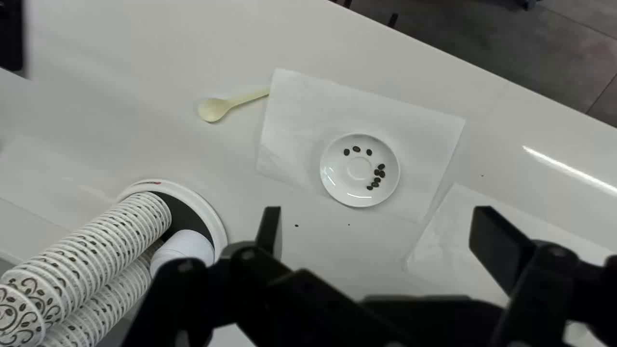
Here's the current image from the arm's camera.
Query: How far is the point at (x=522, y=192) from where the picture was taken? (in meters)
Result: 0.505 m.
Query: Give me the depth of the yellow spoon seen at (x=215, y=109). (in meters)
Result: 0.561 m.
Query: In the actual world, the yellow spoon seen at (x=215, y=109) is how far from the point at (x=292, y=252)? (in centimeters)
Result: 28.1 cm.
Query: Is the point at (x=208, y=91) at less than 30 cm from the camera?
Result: No.
